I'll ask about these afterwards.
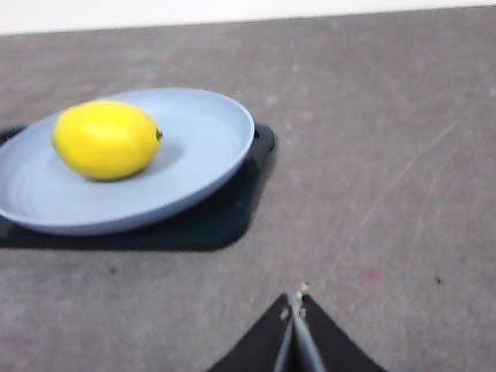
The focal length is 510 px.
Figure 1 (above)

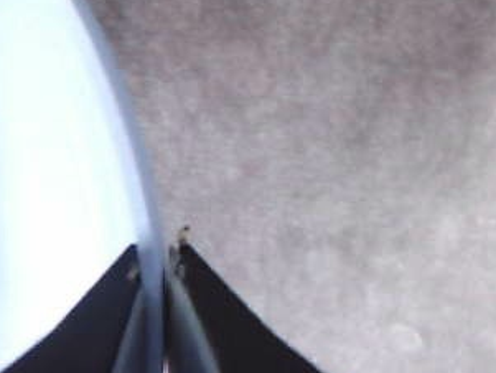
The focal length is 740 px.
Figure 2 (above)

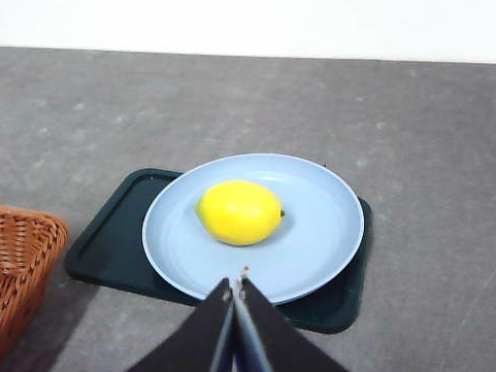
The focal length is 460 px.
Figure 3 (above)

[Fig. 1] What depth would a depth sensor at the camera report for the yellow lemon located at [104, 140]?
roughly 374 millimetres
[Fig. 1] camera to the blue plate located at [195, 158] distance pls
roughly 413 millimetres
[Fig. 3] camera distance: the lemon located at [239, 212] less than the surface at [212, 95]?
yes
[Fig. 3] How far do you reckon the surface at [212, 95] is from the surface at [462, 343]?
roughly 470 millimetres
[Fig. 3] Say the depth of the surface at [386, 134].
roughly 570 millimetres
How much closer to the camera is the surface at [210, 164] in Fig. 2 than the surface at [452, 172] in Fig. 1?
127 millimetres
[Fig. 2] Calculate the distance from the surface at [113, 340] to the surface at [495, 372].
roughly 150 millimetres
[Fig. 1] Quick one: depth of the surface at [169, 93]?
roughly 475 millimetres
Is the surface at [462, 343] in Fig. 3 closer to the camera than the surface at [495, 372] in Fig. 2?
no
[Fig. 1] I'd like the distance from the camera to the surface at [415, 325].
roughly 258 millimetres
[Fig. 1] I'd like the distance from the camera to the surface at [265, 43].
roughly 665 millimetres
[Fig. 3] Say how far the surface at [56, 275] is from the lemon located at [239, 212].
roughly 181 millimetres
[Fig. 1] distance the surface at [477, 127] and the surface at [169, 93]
roughly 268 millimetres
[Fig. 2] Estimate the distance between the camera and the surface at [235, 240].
roughly 242 millimetres
